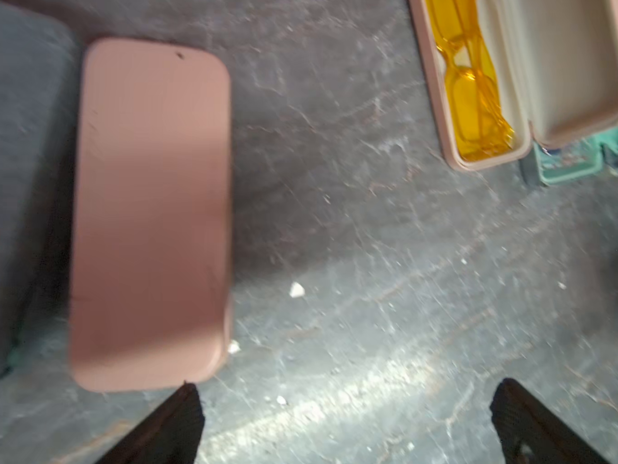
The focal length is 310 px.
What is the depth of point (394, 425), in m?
0.210
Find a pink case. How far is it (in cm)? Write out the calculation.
Location: (150, 272)
Edge pixels: (148, 388), (156, 42)
Span in pixels = √((156 - 148)² + (388 - 42)²) = 346 px
True span ≈ 16.1 cm
Distance = focal length × true span / span in pixels = 310 × 16.1 / 346 = 14.4 cm
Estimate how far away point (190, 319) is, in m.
0.154
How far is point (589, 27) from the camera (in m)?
0.188
